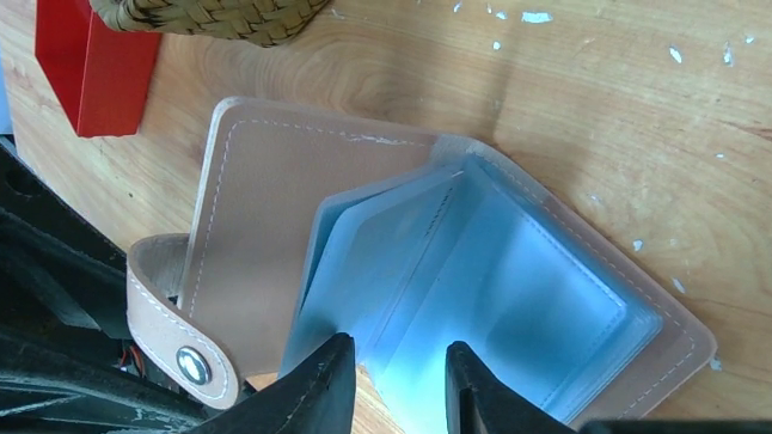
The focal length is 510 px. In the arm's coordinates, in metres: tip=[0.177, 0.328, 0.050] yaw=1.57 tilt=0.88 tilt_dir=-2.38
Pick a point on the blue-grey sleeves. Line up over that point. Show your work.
Blue-grey sleeves: at (491, 287)
Going straight down, the gripper lands at: (434, 330)
Offset right in the image ≈ 0.021 m
Offset up in the image ≈ 0.017 m
Image right, in the arm's axes = (cos(yaw), sin(yaw)) = (cos(1.57), sin(1.57)) = (0.001, 1.000)
Image up, in the arm's axes = (-sin(yaw), cos(yaw)) = (-1.000, 0.001)
Move = offset right × image right + offset up × image up = 0.021 × (0.001, 1.000) + 0.017 × (-1.000, 0.001) = (-0.017, 0.021) m
Target = tip + move = (0.177, 0.328) + (-0.017, 0.021) = (0.160, 0.349) m
Length of the move = √((-0.017)² + 0.021²) = 0.027 m
Lined up before the move (within 0.02 m)? 0.027 ≥ 0.02, so no
